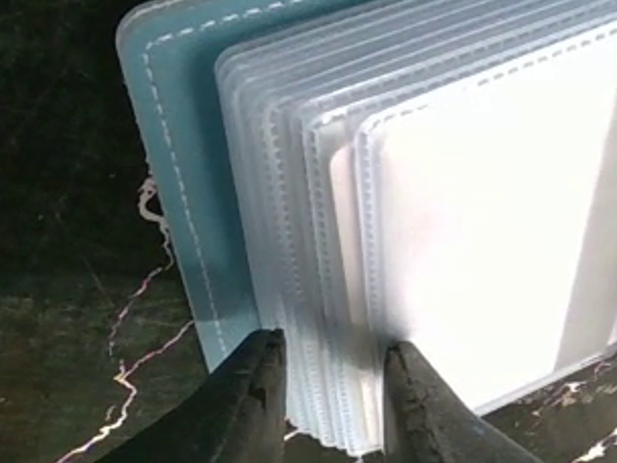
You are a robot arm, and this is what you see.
Compute the norm of the vector from the wallet at (471, 143) to the point at (29, 273). Use inches.
=> 2.9
Judge whether the wallet at (471, 143) lies more than 10 inches away from the camera. (Y/N)
=> N
For the point at (195, 427) and the point at (611, 325), which is farther from the camera?
=> point at (611, 325)
Let me know the depth of the point at (551, 55). Use inches.
=> 4.3
Need the farther of the point at (287, 399) and the point at (376, 11) from the camera.
=> point at (287, 399)
depth from camera for the point at (283, 70)
Use inches.
=> 4.3
At what distance from the camera does the point at (29, 273) appear, in inches?
=> 5.6
